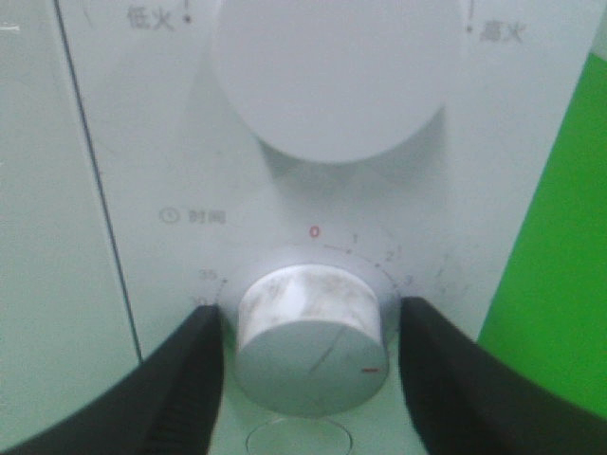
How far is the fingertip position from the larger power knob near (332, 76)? About 7.1 cm.
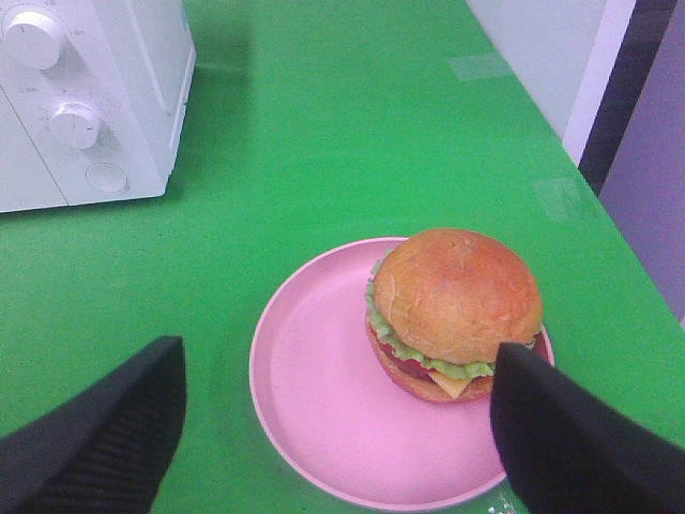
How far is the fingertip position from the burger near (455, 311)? About 19.9 cm.
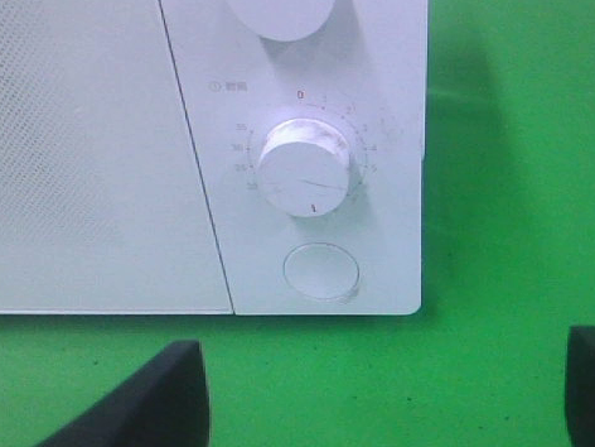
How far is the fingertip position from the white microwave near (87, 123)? About 18.8 cm.
